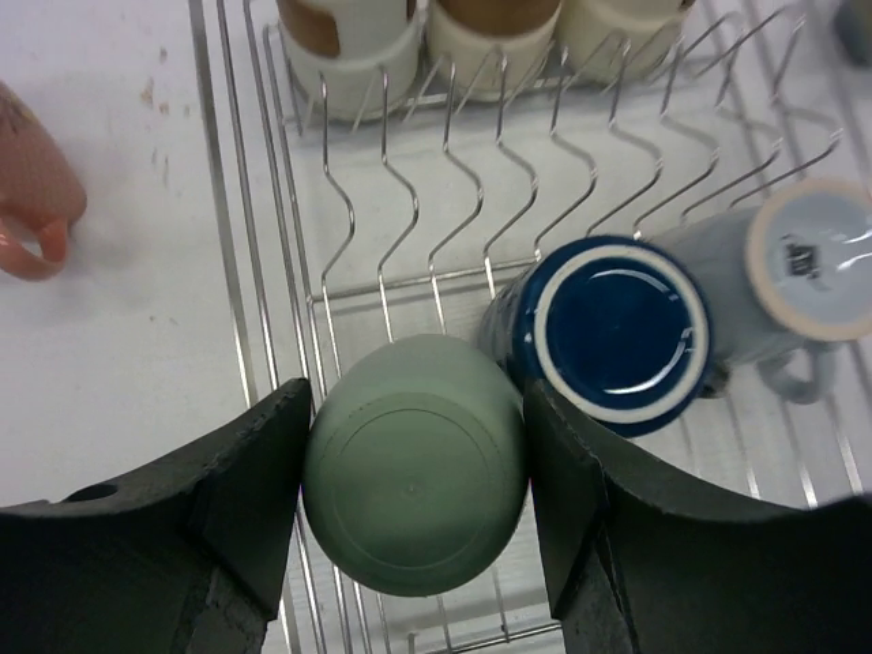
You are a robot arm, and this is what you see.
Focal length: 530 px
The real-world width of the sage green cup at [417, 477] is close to 5.3 centimetres.
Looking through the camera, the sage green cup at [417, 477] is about 12.4 centimetres away.
